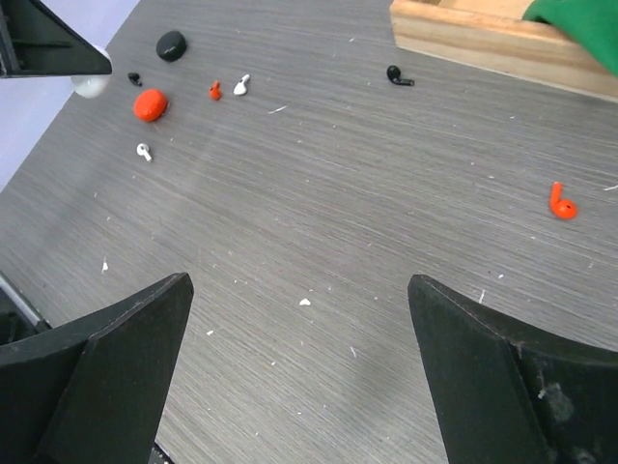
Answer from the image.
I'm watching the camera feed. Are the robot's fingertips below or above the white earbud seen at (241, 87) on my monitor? below
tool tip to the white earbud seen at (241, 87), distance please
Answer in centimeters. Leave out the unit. 40.4
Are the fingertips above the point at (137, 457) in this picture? yes
